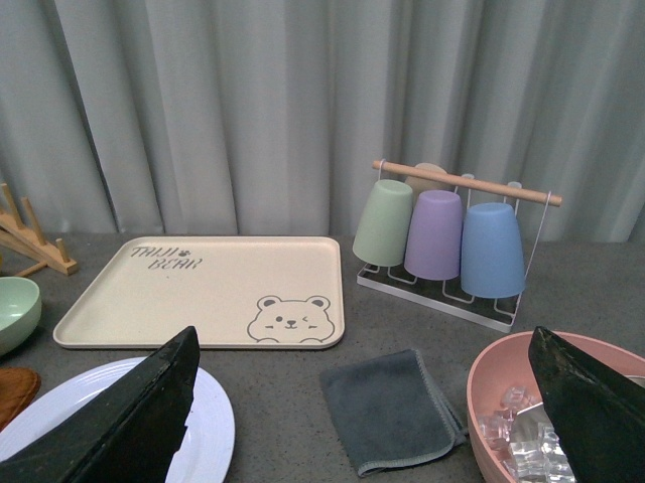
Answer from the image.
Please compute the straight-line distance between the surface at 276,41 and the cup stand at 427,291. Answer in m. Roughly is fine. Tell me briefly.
Best guess: 0.44 m.
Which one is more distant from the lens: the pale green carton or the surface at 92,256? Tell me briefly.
The camera can't see the pale green carton from here.
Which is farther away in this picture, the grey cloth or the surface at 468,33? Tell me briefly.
The surface at 468,33.
